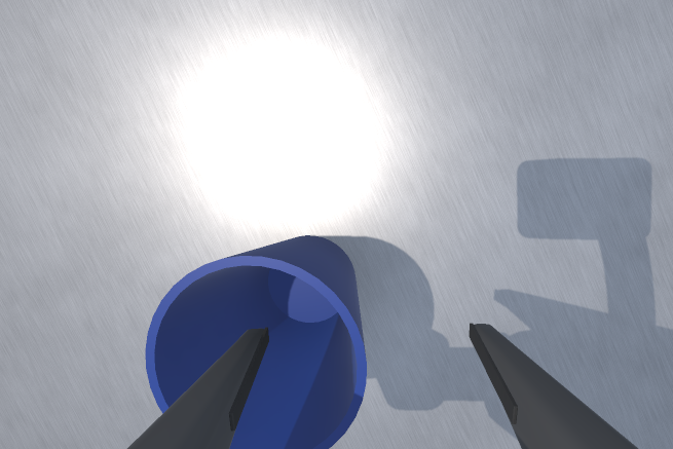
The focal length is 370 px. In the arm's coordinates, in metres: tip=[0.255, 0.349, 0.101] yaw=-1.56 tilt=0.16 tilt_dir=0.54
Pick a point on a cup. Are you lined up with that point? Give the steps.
Cup: pixel (298, 354)
Going straight down, the gripper lands at: (375, 272)
Gap right in the picture: about -0.035 m
Gap up in the picture: about -0.030 m
Picture right, in the arm's axes = (cos(yaw), sin(yaw)) = (cos(-1.56), sin(-1.56)) = (0.011, -1.000)
Picture up, in the arm's axes = (-sin(yaw), cos(yaw)) = (1.000, 0.011)
Move = gap right * picture right + gap up * picture up = -0.035 * (0.011, -1.000) + (-0.030) * (1.000, 0.011) = (-0.030, 0.035) m
New position = tip + move = (0.255, 0.349) + (-0.030, 0.035) = (0.225, 0.384) m
Length of the move = sqrt((-0.030)^2 + 0.035^2) = 0.046 m
Lined up (within 0.02 m)? 0.046 >= 0.02, so no
